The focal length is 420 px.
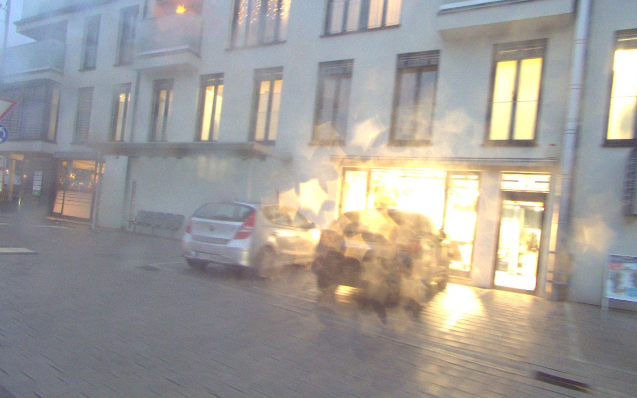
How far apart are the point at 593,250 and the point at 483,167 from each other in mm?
2974

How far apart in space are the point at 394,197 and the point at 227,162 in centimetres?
596

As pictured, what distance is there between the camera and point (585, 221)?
29.8 ft

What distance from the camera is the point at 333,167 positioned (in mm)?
12353

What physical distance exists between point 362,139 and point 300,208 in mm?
2749

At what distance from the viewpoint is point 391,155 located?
1149 centimetres

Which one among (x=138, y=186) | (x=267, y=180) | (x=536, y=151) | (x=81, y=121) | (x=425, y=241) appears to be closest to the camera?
(x=425, y=241)

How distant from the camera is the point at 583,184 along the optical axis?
30.1ft

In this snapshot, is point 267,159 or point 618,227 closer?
point 618,227

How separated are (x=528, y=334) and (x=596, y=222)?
4.78 meters

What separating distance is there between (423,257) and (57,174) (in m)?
19.6

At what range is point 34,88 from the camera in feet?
65.2

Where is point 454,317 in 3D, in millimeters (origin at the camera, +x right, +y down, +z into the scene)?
(2074, 1744, 6226)

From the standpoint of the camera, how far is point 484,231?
33.0 feet

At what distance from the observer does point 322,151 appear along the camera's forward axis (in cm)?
1259

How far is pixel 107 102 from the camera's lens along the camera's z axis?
18.1 m

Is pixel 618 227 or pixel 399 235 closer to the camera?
pixel 399 235

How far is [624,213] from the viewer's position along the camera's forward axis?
28.6 ft

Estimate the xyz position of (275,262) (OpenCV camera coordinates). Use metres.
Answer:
(-0.86, 1.24, 8.34)

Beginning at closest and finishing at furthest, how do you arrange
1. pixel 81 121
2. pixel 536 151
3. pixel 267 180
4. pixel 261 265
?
pixel 261 265 < pixel 536 151 < pixel 267 180 < pixel 81 121

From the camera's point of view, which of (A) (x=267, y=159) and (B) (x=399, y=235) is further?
(A) (x=267, y=159)

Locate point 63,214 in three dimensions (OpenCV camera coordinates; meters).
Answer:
(-11.56, 0.71, 19.21)

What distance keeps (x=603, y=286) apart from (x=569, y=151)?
2.89 m
